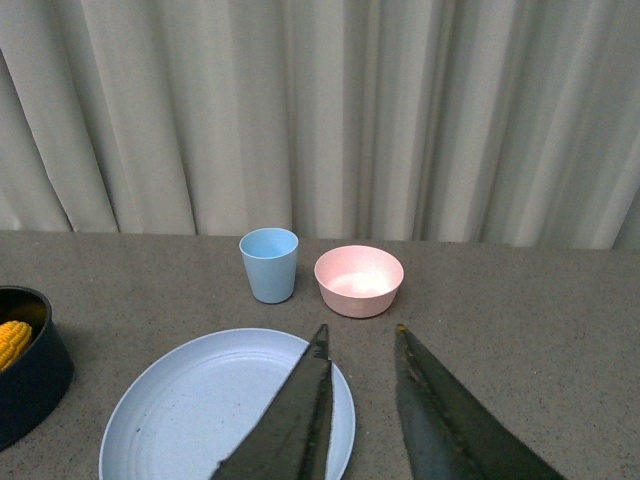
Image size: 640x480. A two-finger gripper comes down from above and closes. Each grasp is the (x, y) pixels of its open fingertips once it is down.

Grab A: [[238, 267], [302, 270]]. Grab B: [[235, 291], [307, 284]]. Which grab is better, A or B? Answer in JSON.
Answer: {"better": "A", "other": "misses"}

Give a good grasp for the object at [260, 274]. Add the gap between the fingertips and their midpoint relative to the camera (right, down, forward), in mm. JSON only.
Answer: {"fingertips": [[242, 278], [304, 267]], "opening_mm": 84, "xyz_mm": [-61, 37, 526]}

